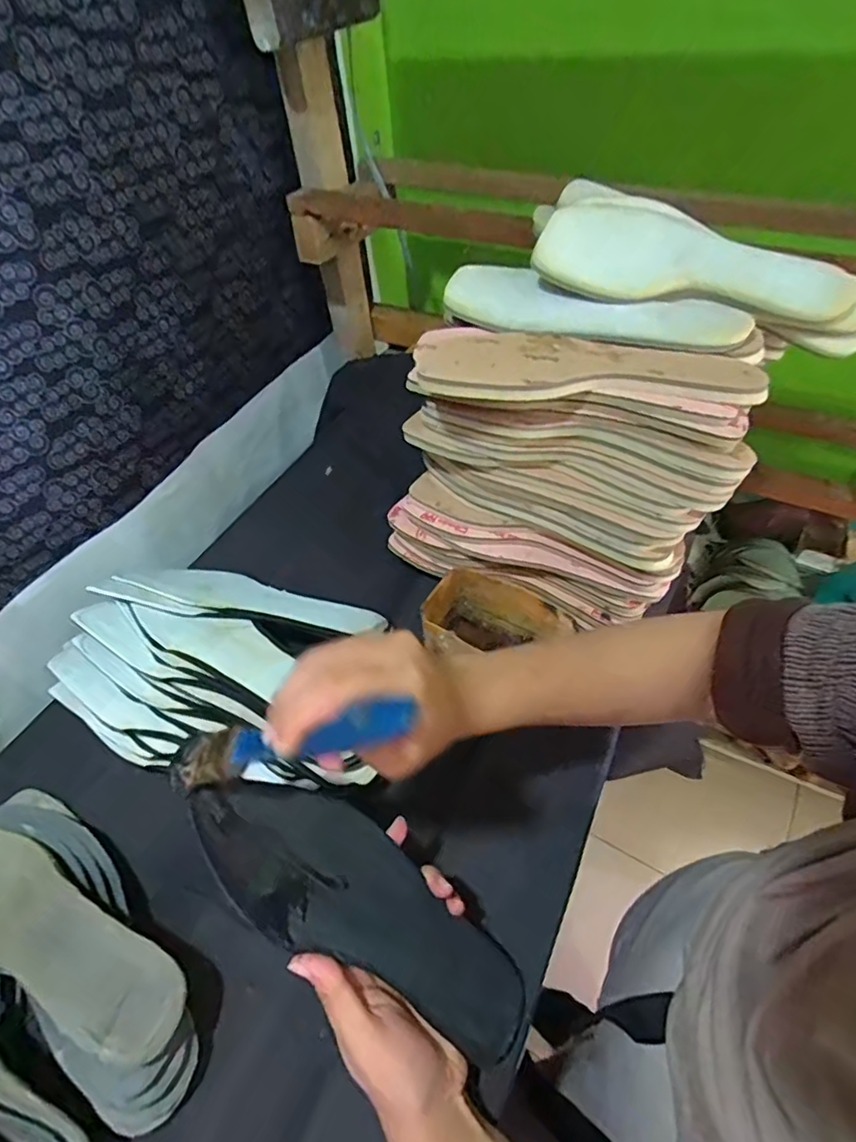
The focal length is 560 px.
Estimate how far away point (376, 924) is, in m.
0.323
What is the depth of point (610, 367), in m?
0.395
